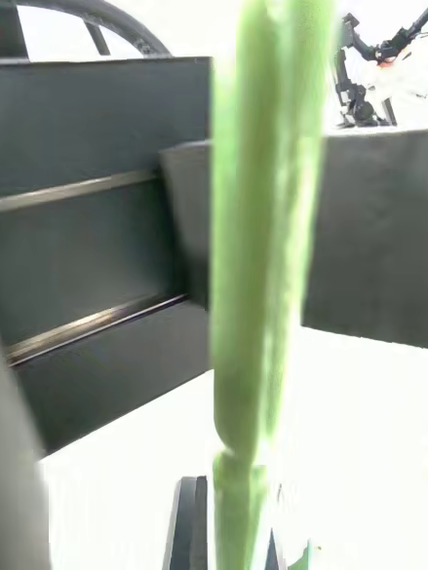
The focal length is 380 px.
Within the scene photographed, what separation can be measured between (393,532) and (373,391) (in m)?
0.137

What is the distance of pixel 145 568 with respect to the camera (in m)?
0.354

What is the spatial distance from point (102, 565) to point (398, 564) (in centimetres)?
28.8

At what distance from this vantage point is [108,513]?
0.437 meters

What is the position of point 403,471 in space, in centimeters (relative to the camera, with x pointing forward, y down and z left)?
(30.5, 15.2, -15.4)

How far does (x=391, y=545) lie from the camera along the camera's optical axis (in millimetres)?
268

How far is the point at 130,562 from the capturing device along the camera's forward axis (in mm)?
369

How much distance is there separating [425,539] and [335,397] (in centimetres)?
15.6

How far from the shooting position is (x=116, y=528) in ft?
1.352

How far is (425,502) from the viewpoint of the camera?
0.915 feet

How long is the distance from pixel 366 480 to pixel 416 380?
11.3 cm

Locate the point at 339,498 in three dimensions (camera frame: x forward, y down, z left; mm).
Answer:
(314, 180, -106)

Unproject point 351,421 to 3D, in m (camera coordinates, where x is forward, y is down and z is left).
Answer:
(0.369, 0.134, -0.134)

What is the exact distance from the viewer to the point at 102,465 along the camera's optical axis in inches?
20.34

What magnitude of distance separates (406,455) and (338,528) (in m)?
0.082

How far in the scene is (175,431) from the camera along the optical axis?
0.494 metres

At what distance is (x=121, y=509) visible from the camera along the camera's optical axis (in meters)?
0.432

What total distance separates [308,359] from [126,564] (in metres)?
0.295
